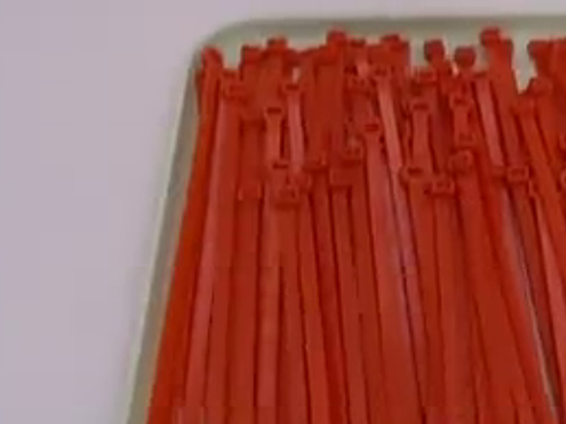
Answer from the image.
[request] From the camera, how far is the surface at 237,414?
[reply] Around 0.282 meters
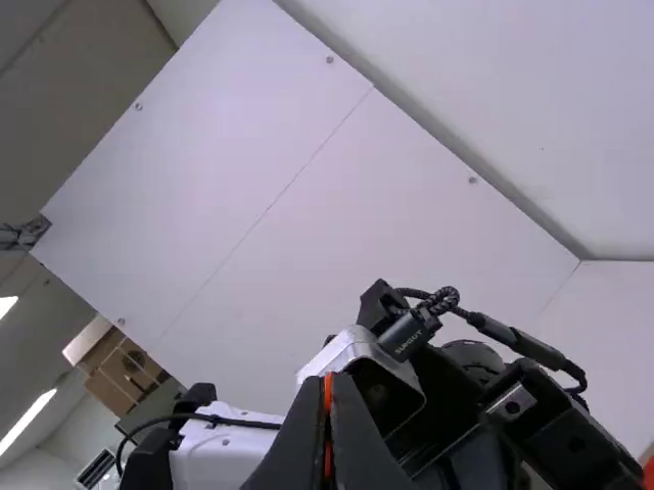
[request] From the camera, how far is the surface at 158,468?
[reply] Around 0.293 meters
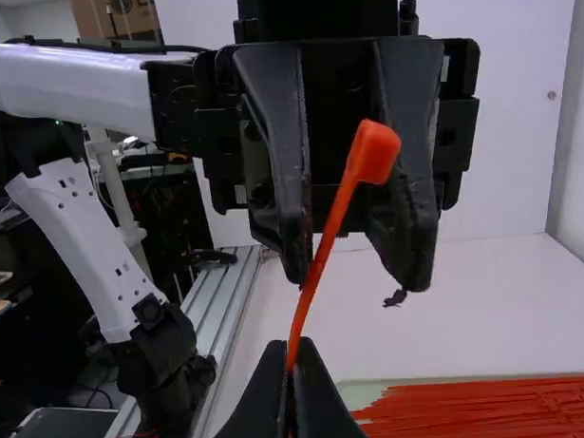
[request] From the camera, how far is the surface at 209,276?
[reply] Around 0.799 meters
